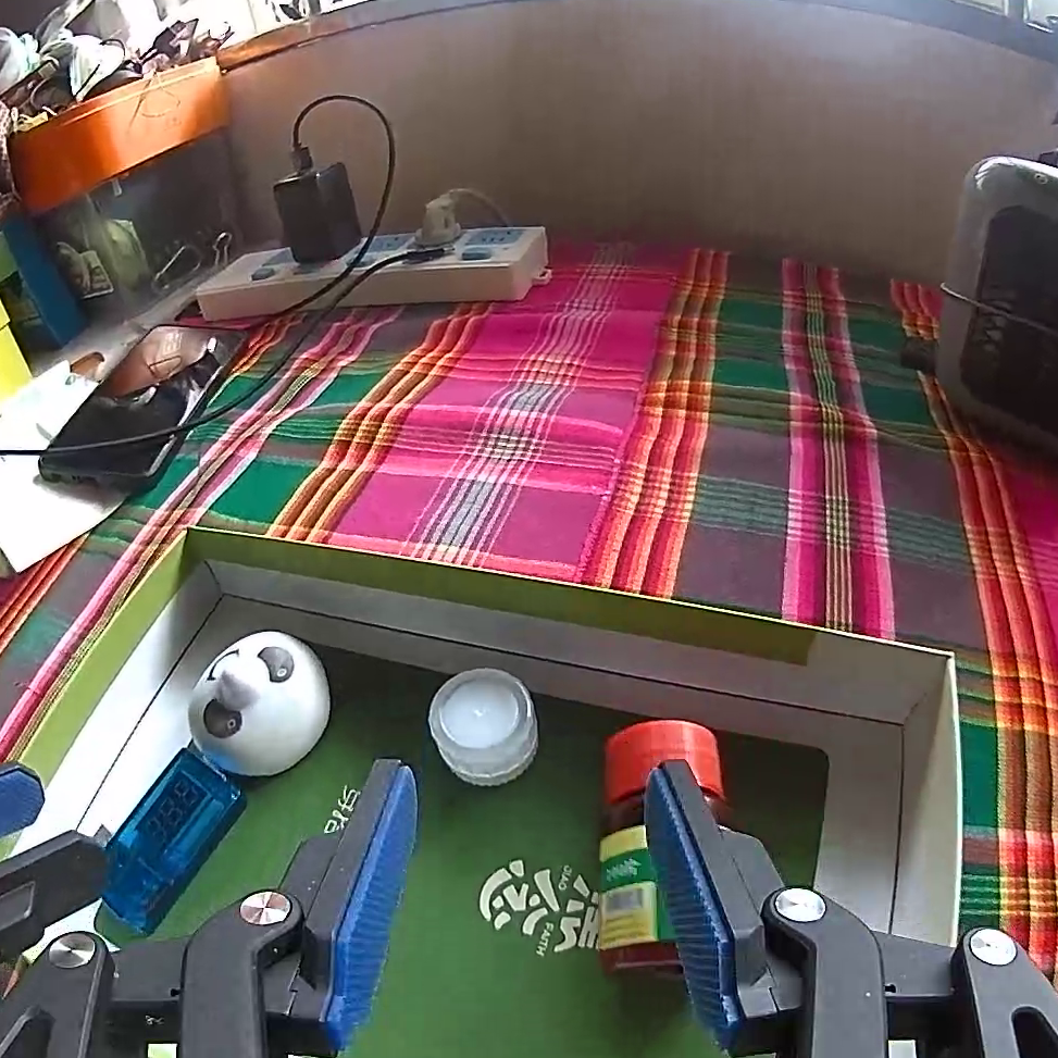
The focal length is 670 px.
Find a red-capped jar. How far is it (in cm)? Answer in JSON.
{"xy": [634, 915], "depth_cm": 12.3}
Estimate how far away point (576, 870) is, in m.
0.158
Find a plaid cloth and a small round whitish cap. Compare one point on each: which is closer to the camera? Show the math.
Plaid cloth: at (688, 423), depth ≈ 27.4 cm
Small round whitish cap: at (483, 713), depth ≈ 17.0 cm
Depths: 17.0 < 27.4
Answer: small round whitish cap
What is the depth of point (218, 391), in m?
0.348
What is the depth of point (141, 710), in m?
0.200
